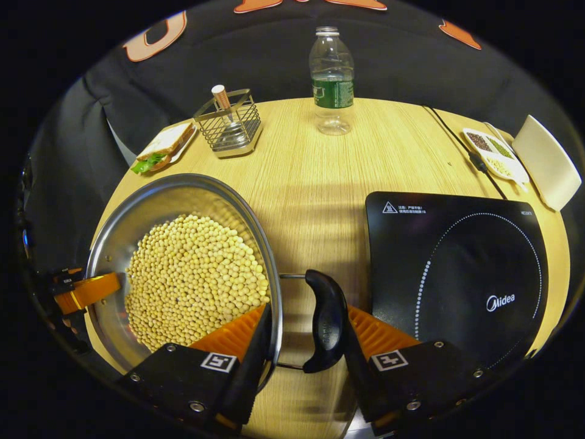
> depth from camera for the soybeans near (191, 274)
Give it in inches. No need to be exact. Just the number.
7
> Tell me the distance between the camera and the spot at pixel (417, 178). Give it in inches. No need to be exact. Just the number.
9
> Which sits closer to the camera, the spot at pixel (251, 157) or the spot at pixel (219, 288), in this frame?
spot at pixel (219, 288)
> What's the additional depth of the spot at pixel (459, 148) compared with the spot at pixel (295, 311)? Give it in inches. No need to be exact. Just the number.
3
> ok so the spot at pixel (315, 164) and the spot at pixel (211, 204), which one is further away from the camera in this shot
spot at pixel (315, 164)
